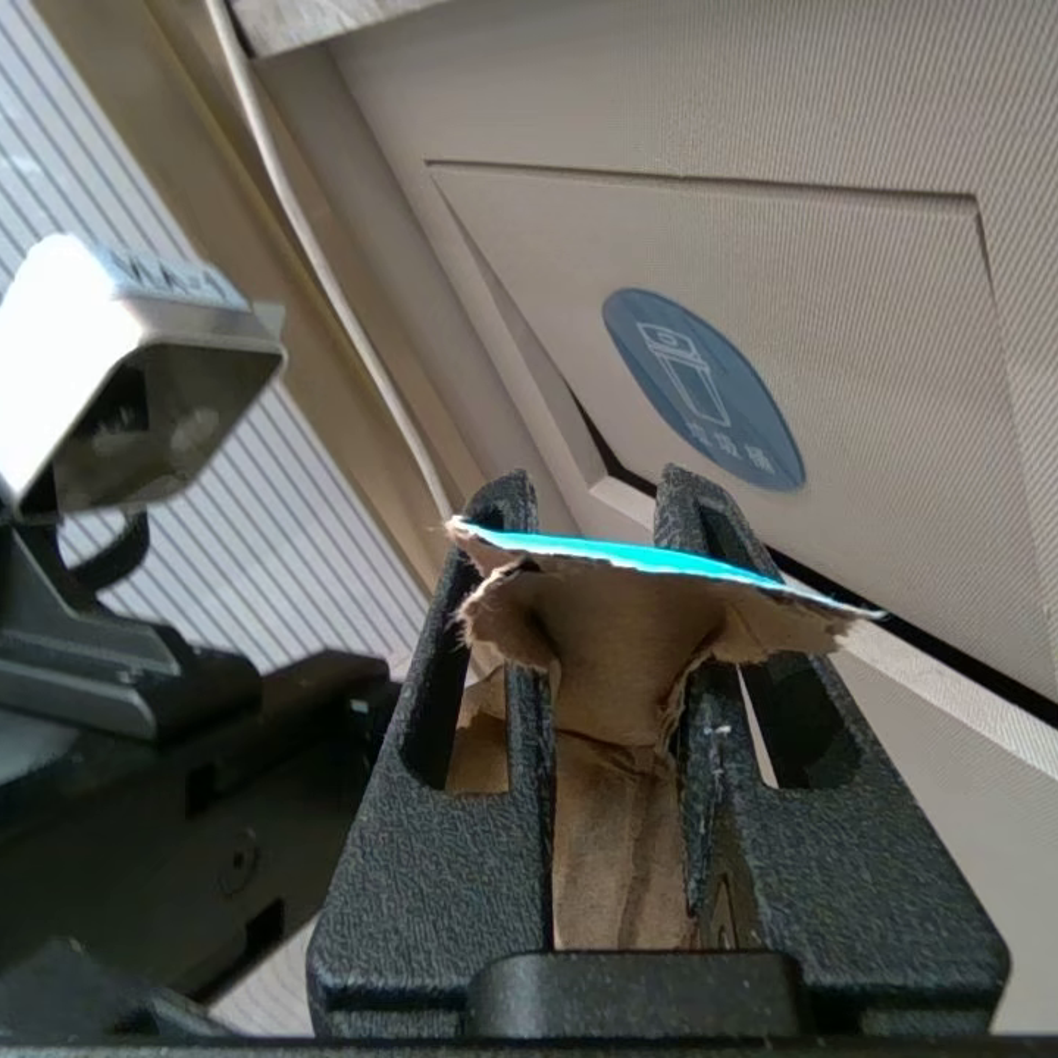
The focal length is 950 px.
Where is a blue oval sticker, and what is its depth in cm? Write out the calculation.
Location: (700, 384)
Edges: (623, 290), (787, 490)
Span in the image = √((787 − 623)² + (490 − 290)²) = 259 px
True span ≈ 9.2 cm
Distance = focal length × true span ÷ span in the image = 950 × 9.2 ÷ 259 = 33.7 cm
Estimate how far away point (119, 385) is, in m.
0.15
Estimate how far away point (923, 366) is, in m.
0.23
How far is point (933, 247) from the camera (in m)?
0.20
